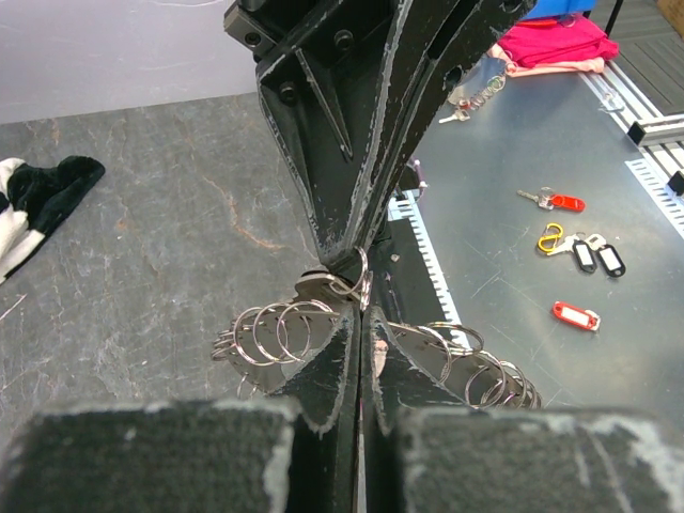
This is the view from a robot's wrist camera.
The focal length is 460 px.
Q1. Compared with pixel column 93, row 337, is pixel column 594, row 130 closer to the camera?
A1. Nope.

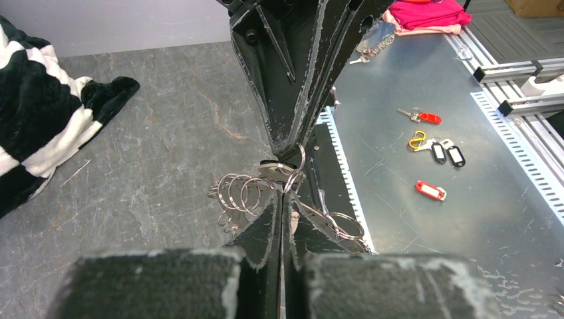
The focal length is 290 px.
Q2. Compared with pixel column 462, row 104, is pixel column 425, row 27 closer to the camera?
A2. Nope.

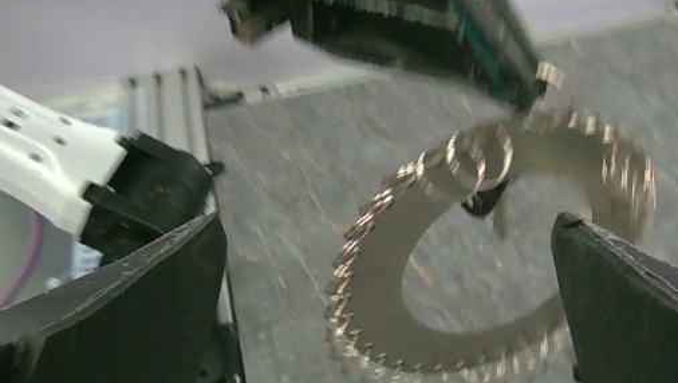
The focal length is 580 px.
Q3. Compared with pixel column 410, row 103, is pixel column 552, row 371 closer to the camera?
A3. Yep.

